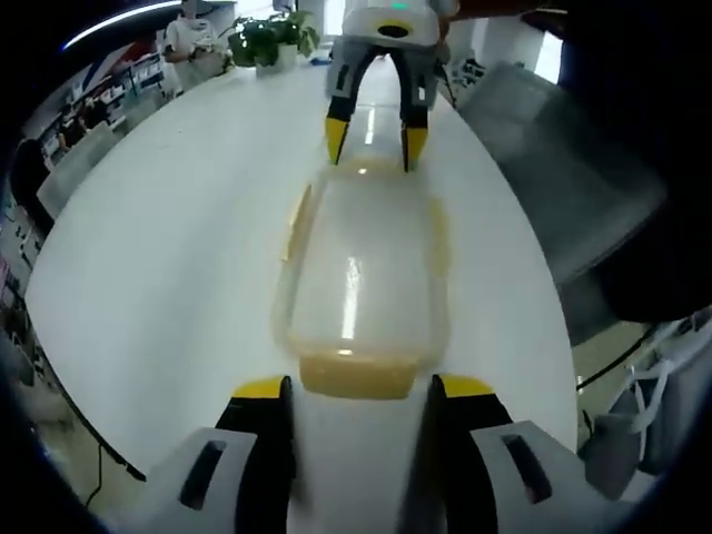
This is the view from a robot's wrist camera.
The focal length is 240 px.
Seen from the camera, point (287, 107) lies at a depth of 36 cm.
As the crow flies, point (324, 228) to the white round bench at (167, 256) is 16 cm.
Of point (324, 461) and point (530, 381), the more distant from the viewpoint is point (530, 381).
Measured from the camera, the white round bench at (167, 256) is 17 cm away.
